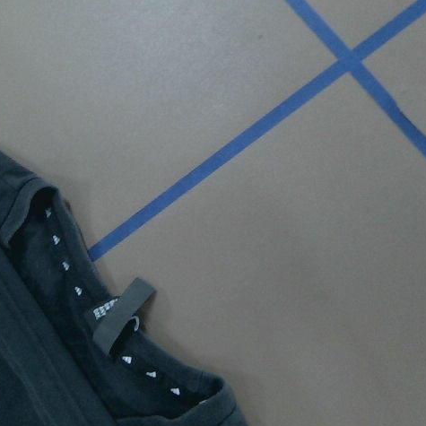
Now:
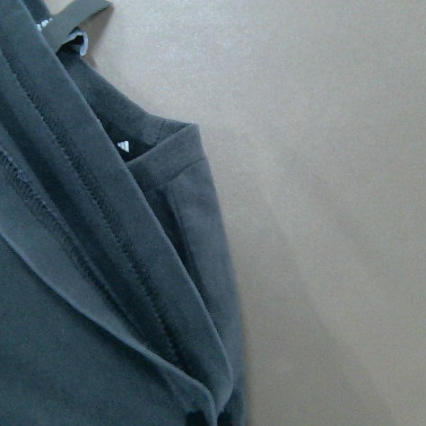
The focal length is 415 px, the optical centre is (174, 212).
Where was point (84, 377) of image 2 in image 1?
out of view
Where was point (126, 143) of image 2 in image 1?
[176, 389]
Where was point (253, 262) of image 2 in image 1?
out of view
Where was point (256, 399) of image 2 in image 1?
out of view
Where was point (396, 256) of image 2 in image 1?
out of view
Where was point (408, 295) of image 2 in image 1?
out of view
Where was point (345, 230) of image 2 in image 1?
out of view
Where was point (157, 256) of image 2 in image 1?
out of view
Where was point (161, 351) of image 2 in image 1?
out of view
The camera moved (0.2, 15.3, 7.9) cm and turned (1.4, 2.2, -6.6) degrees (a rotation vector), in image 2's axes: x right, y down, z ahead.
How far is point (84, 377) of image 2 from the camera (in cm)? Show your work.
In image 1: out of view, so can't triangulate
Estimated depth ~ 17.2 cm
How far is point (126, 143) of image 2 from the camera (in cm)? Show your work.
In image 1: (176, 389)
Lens distortion: small
Without the rotation = (176, 389) rotated by (-1.4, -2.2, 6.6) degrees = (139, 399)
Parallax in y = 399 - 143 = 256 px
Pixels from centre = 399 - 212 = 187 px
Depth = (focal length * move down - pixels from centre * move ahead) / parallax = (415 * 15.3 - 187 * 7.9) / 256 = (6349.5 - 1477.3) / 256 = 4872.2 / 256 = 19.0 cm
